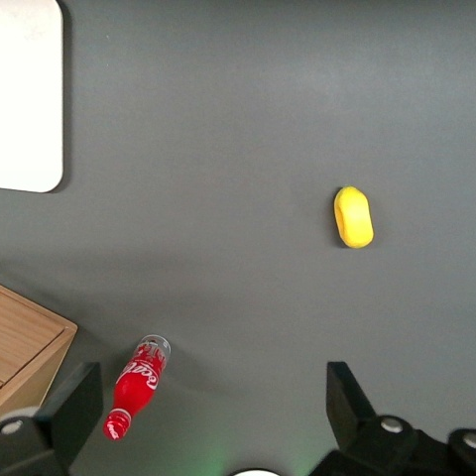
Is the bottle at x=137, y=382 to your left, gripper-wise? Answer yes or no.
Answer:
yes
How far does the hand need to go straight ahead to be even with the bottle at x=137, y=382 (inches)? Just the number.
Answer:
12.6
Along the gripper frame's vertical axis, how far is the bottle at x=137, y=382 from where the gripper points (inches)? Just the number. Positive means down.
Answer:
6.9
